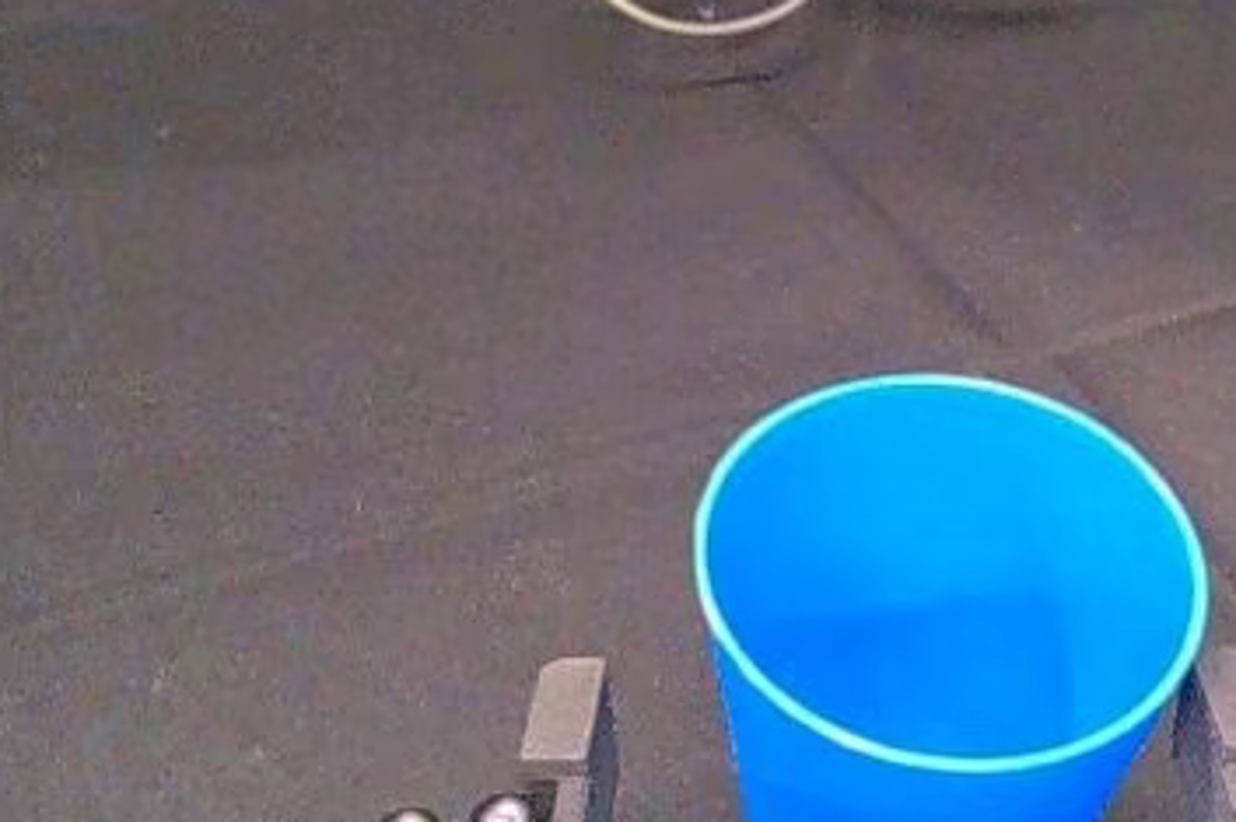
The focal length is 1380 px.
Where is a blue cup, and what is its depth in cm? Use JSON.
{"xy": [957, 669], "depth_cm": 22.2}
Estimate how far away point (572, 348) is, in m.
0.319
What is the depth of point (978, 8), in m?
0.460
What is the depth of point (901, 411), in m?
0.195
